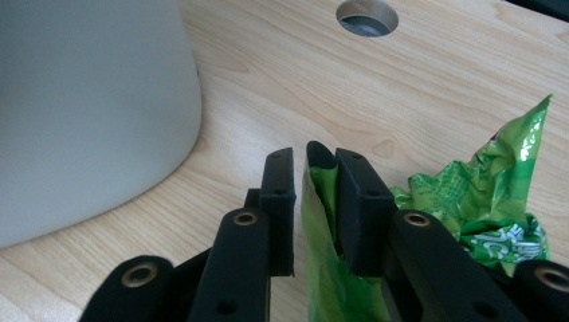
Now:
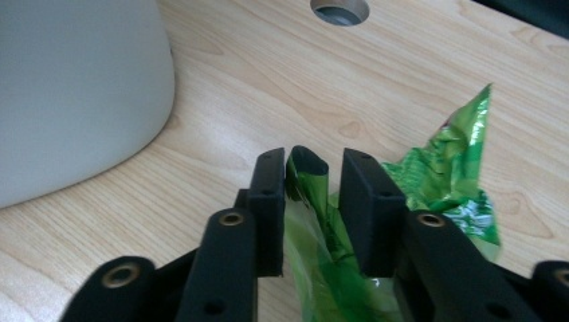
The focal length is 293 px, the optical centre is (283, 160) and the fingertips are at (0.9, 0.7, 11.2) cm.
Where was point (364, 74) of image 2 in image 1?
[396, 88]
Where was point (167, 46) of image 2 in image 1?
[192, 63]
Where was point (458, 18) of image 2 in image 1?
[494, 22]
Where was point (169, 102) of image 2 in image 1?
[197, 123]
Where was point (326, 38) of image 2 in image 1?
[354, 50]
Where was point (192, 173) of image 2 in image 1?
[221, 199]
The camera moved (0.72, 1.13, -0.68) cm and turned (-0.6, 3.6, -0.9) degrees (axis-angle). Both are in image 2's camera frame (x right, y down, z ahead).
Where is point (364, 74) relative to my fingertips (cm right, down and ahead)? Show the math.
Match in image 1: (396, 88)
Lens distortion: small
Without the rotation = (396, 88) rotated by (0.6, -3.6, 0.9) degrees = (377, 88)
Shift in y = 88 - 74 = 14 px
Pixels from centre = 88 - 160 = -72 px
Depth = (focal length * move down - pixels from centre * move ahead) / shift = (293 * 1.13 - (-72) * (-0.68)) / 14 = (331.09 - 48.96) / 14 = 282.13 / 14 = 20.2 cm
Right of the camera = (x - centre x) * depth / focal length = (364 - 283) * 20.2 / 293 = 5.6 cm
Down from the camera = (y - centre y) * depth / focal length = (74 - 160) * 20.2 / 293 = -5.9 cm
From the fingertips = (right, down, depth) - fingertips = (5.6, -5.9, 20.2) - (0.9, 0.7, 11.2) = (4.7, -6.6, 9.0) cm
Between the fingers? no
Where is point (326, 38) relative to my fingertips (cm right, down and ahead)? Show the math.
Match in image 1: (354, 50)
Lens distortion: small
Without the rotation = (354, 50) rotated by (0.6, -3.6, 0.9) degrees = (337, 49)
Shift in x = 337 - 326 = 11 px
Pixels from centre = 337 - 283 = 54 px
Depth = (focal length * move right - pixels from centre * move ahead) / shift = (293 * 0.72 - 54 * (-0.68)) / 11 = (210.96 - (-36.72)) / 11 = 247.68 / 11 = 22.5 cm
Right of the camera = (x - centre x) * depth / focal length = (326 - 283) * 22.5 / 293 = 3.3 cm
Down from the camera = (y - centre y) * depth / focal length = (38 - 160) * 22.5 / 293 = -9.4 cm
From the fingertips = (right, down, depth) - fingertips = (3.3, -9.4, 22.5) - (0.9, 0.7, 11.2) = (2.4, -10.1, 11.3) cm
Between the fingers? no
